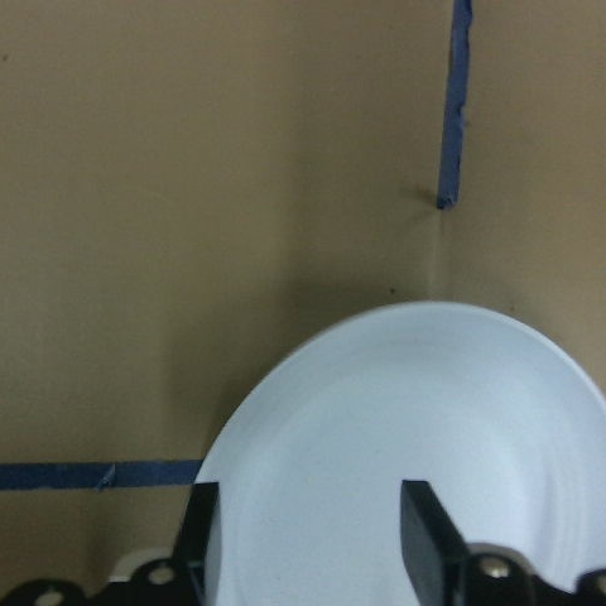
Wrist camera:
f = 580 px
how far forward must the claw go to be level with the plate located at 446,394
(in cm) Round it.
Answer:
about 10 cm
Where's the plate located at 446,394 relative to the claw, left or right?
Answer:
right
